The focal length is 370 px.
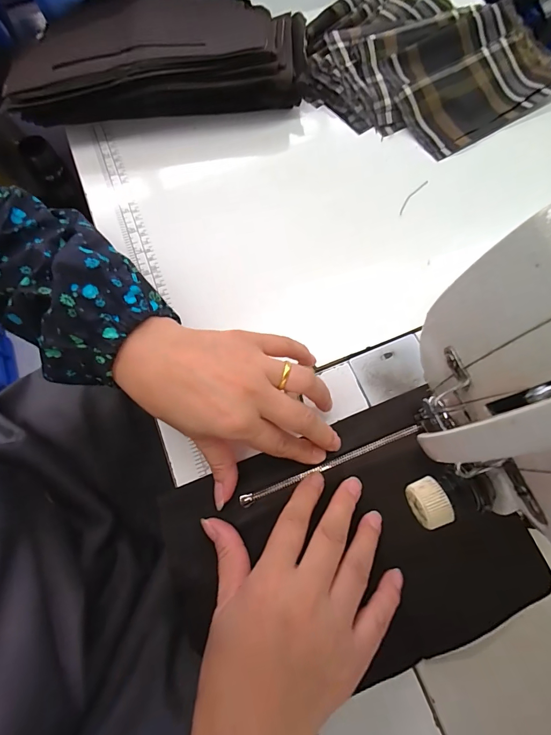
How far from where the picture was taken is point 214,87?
1.167 feet

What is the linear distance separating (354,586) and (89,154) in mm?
457

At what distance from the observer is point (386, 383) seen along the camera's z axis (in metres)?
0.317

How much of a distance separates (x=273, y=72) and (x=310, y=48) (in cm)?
8.7

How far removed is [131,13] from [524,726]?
70.5 cm

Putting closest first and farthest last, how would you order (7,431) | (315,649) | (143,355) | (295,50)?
(315,649) < (143,355) < (295,50) < (7,431)

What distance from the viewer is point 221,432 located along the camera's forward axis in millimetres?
244

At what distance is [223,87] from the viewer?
35.7cm

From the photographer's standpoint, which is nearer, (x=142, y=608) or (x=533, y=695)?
(x=533, y=695)

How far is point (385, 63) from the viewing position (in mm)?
384

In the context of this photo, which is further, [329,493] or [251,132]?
[251,132]

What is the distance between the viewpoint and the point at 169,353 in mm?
247

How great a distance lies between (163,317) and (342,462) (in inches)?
6.81

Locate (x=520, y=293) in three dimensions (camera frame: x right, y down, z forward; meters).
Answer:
(0.076, -0.023, 0.116)

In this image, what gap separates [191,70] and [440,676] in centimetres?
53.4

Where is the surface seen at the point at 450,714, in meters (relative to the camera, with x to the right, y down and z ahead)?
(0.112, 0.221, 0.255)

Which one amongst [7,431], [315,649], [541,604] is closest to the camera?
[315,649]

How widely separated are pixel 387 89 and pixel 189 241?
266 mm

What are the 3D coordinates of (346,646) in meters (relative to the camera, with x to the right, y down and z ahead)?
(0.039, 0.154, 0.219)

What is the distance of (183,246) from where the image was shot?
0.391 metres

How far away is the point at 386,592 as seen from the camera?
0.247 metres

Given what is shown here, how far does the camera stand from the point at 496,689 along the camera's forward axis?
0.851ft

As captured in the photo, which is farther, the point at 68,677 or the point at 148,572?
the point at 148,572
